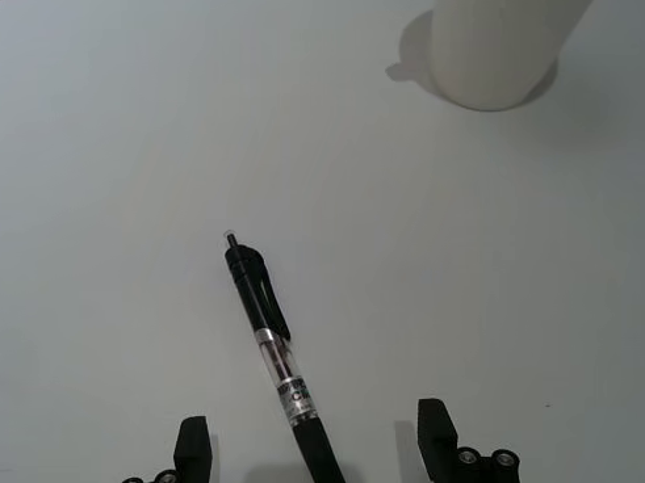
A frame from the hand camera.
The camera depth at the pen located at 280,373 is 0.22 metres.
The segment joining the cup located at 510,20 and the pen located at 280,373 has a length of 0.19 metres.
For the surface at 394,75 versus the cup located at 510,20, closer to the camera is the cup located at 510,20.
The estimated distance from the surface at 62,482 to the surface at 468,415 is 0.17 metres.
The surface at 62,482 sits 0.20 metres from the camera.
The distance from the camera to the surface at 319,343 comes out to 0.24 metres.
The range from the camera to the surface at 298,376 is 0.23 metres.
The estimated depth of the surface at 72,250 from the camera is 0.25 metres.
